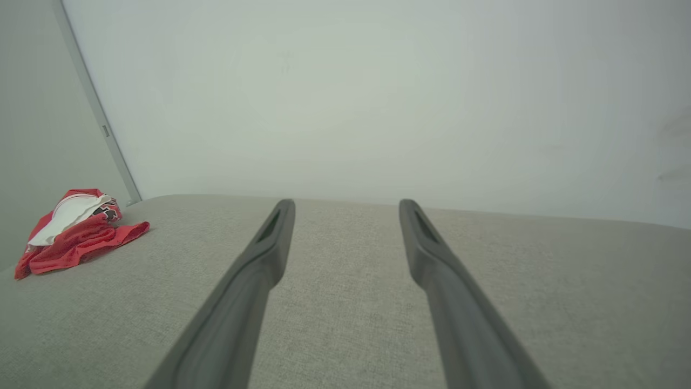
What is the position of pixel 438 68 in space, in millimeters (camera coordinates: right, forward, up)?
(180, 502, 236)

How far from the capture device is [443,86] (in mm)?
511

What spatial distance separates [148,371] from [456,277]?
28.6 centimetres

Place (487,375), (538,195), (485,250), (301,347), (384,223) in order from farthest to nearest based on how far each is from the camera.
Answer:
(538,195) > (384,223) > (485,250) > (301,347) > (487,375)

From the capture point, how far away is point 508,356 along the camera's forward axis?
53 mm

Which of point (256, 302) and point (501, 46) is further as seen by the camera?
point (501, 46)

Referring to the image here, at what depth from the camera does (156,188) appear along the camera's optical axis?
0.905 metres

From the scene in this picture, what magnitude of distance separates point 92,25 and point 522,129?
1155 millimetres

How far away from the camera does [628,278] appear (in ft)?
0.854

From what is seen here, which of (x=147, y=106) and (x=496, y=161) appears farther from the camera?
(x=147, y=106)

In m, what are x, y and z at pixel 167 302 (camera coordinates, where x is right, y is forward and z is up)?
(-0.198, 0.289, -0.124)

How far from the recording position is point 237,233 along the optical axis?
40.9cm

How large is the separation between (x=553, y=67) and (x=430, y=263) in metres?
0.554

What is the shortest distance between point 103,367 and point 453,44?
65.5 cm

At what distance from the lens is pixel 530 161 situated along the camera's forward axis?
1.681 ft

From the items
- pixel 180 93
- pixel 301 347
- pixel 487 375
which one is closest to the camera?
pixel 487 375

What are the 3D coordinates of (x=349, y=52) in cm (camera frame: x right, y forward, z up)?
(0.9, 54.0, 28.8)

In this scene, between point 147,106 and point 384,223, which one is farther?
point 147,106

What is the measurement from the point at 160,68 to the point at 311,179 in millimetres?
513

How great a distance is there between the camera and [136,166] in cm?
89.6

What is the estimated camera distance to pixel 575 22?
41.3cm

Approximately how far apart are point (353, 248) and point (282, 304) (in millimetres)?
114

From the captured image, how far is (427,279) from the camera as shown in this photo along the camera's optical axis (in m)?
0.079
